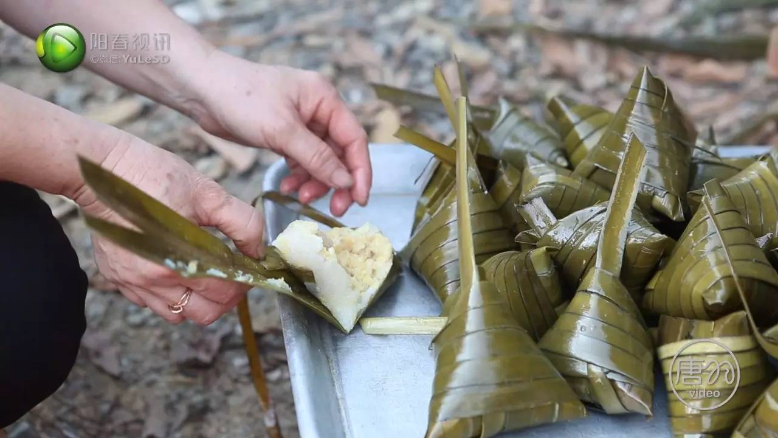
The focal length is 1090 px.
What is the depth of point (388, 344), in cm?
85.7
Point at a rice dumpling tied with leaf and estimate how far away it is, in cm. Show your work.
Position in the image: (608, 316)
Opposite edges: (599, 407), (632, 135)
Size in pixels = sqrt((632 - 599)^2 + (407 - 135)^2) = 274 px
True size: about 19.6 cm
Depth = focal length * true size / size in pixels = 1090 * 19.6 / 274 = 78.0 cm
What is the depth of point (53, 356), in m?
0.872
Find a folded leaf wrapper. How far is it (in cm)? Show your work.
Position in the image: (186, 241)
Opposite edges: (81, 171), (347, 330)
Size in pixels = sqrt((347 - 81)^2 + (330 - 171)^2) = 310 px
True size: about 20.9 cm
Depth = focal length * true size / size in pixels = 1090 * 20.9 / 310 = 73.5 cm
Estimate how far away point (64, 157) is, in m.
0.796
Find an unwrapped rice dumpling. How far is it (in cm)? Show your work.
Position in the image: (339, 264)
Opposite edges: (283, 232), (381, 291)
Size in pixels = sqrt((381 - 283)^2 + (291 - 232)^2) = 114 px
True size: about 9.1 cm
Depth = focal length * true size / size in pixels = 1090 * 9.1 / 114 = 87.0 cm
